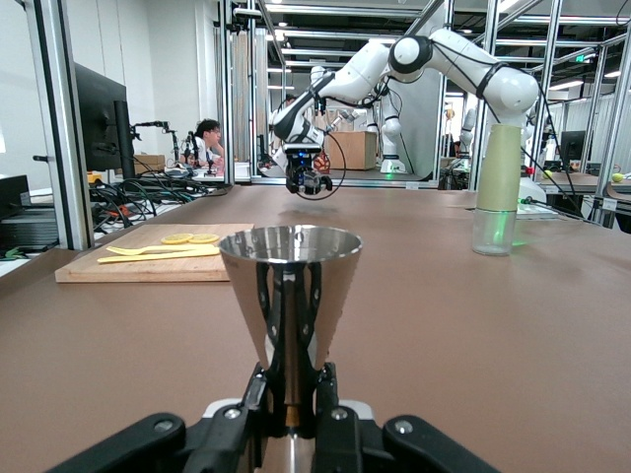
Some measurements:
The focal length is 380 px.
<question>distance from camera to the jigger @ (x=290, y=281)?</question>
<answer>Roughly 11.2 centimetres.</answer>
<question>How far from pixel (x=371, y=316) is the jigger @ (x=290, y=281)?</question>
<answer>Roughly 33.9 centimetres.</answer>
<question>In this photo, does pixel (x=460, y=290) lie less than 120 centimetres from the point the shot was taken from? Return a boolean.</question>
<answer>True</answer>
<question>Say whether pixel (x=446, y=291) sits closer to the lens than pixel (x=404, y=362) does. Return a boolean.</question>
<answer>False</answer>
